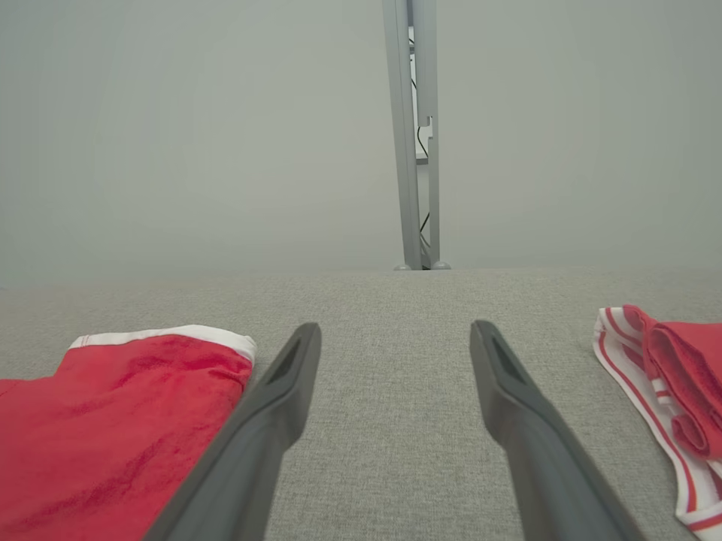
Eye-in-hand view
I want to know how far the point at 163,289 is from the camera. Approximately 0.469 m
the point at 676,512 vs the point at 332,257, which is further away The point at 332,257
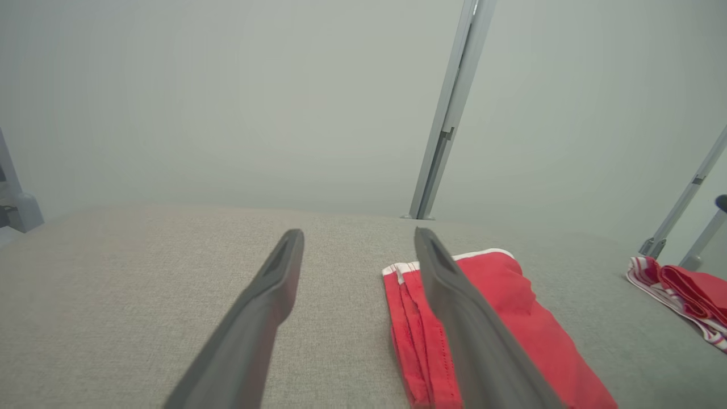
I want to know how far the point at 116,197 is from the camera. Approximately 0.641 m
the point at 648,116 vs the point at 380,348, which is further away The point at 648,116
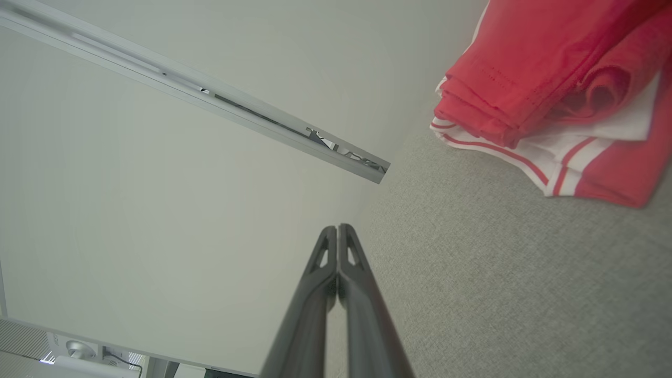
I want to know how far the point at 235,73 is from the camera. Approximately 0.617 m
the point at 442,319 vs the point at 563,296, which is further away The point at 442,319
